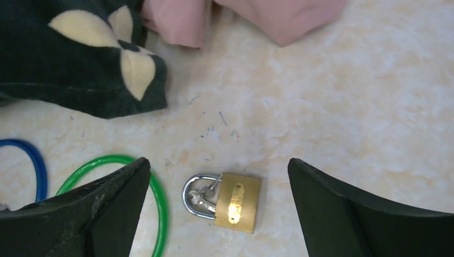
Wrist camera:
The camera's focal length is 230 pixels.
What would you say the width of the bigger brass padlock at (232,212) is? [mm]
65
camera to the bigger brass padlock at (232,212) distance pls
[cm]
28.3
